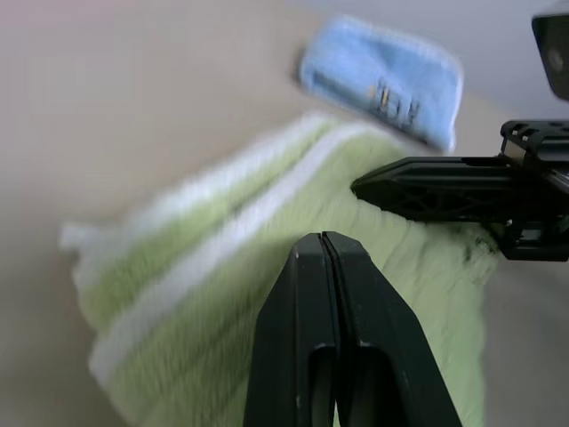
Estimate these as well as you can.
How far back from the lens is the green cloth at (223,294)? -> 88 mm
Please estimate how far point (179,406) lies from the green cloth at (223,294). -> 26 mm
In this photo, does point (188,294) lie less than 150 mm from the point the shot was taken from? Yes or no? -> Yes
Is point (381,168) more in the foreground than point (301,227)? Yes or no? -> No
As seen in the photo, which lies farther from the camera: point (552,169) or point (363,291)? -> Point (552,169)
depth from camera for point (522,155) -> 150 mm
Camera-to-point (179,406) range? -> 73 mm
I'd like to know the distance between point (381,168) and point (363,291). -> 102 mm
